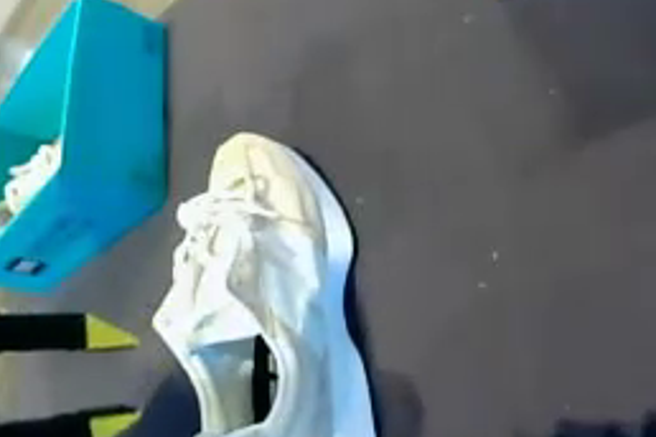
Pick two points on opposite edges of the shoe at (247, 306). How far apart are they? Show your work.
True size ≈ 14.0 cm
Endpoints: (152, 318), (344, 295)
Apparent size = sqrt((344 - 152)^2 + (318 - 295)^2) = 193 px
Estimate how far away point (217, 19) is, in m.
0.609
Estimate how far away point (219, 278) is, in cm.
35.1
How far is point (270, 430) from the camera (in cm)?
31.7
